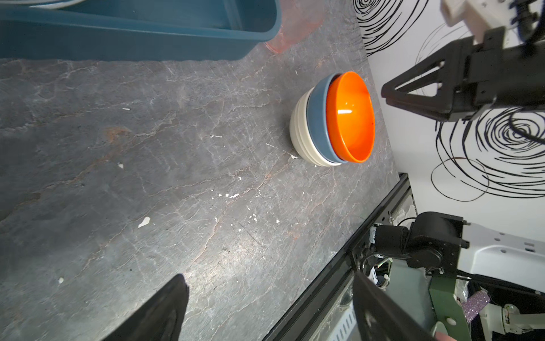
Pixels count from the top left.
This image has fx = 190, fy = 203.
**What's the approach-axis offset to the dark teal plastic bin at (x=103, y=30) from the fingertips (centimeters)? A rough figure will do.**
The dark teal plastic bin at (x=103, y=30): 9cm.

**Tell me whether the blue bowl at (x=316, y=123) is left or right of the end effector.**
Right, as far as I can tell.

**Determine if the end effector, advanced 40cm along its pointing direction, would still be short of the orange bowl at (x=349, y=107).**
Nope.

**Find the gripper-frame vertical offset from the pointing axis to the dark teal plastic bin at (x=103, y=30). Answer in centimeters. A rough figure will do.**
Move the gripper 11cm up.

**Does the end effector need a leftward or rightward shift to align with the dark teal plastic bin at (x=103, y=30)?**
That's left.

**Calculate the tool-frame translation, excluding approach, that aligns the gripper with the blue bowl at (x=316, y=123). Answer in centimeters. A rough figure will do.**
The gripper should go 6cm right and 3cm up.

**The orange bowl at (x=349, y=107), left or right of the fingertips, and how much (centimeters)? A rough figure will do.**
12cm right or so.

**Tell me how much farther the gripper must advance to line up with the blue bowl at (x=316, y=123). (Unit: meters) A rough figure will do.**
Roughly 0.18m.

